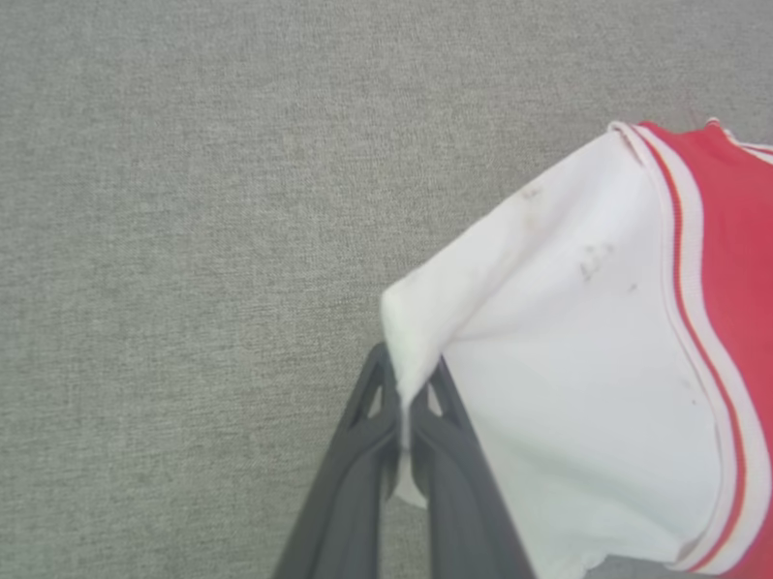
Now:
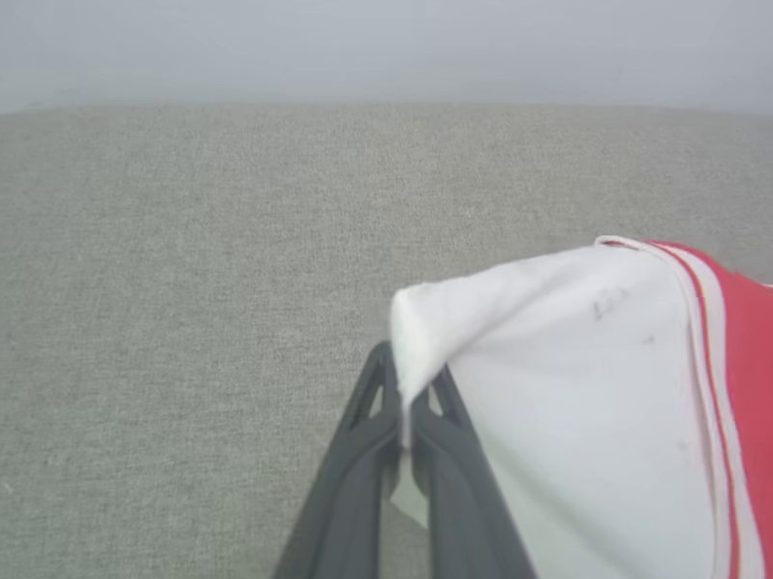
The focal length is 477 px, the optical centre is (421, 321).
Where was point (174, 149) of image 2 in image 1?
out of view
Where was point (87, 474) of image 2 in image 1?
[3, 283]
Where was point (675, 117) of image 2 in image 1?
out of view
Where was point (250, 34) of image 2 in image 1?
out of view
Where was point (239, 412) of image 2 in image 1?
[168, 214]
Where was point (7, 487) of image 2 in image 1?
out of view
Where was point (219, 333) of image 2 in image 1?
[141, 131]
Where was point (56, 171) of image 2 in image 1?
out of view
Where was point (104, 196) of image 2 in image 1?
out of view
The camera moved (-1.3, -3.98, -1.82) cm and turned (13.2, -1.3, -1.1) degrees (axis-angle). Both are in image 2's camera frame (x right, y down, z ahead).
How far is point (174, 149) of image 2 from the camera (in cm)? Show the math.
Same point in image 1: out of view, so can't triangulate
Depth ≈ 30.3 cm
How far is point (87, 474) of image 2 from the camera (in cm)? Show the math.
Same point in image 1: (3, 283)
Lens distortion: too large to triangulate
Depth ≈ 18.8 cm
